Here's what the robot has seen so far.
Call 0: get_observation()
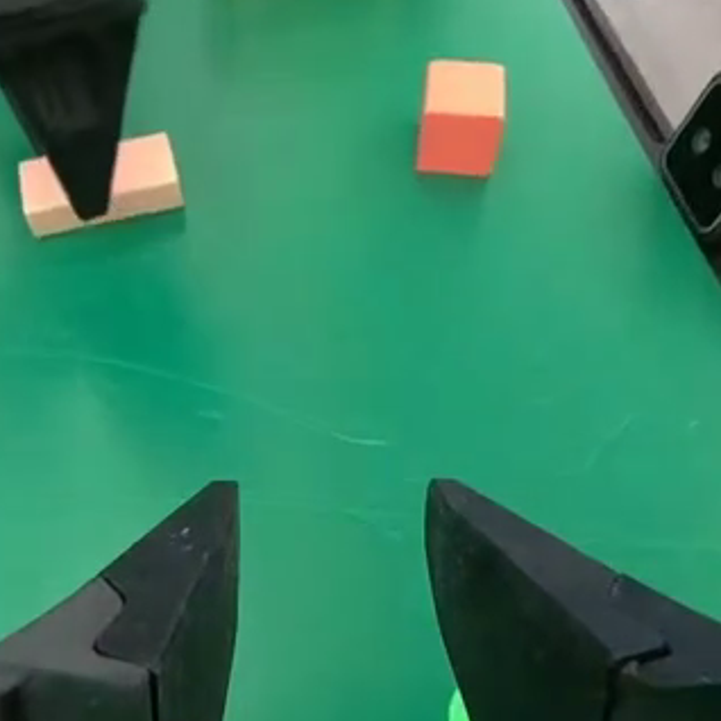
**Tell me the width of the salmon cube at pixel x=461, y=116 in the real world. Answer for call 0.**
~2.9 centimeters

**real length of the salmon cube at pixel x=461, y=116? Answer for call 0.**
~4.1 centimeters

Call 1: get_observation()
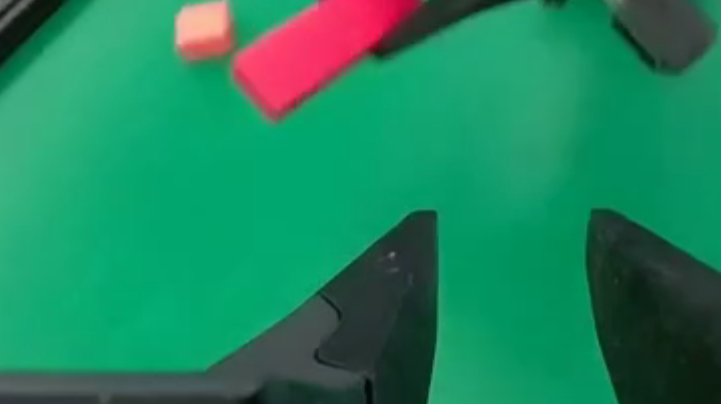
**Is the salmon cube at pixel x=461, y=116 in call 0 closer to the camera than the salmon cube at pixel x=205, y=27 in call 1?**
yep

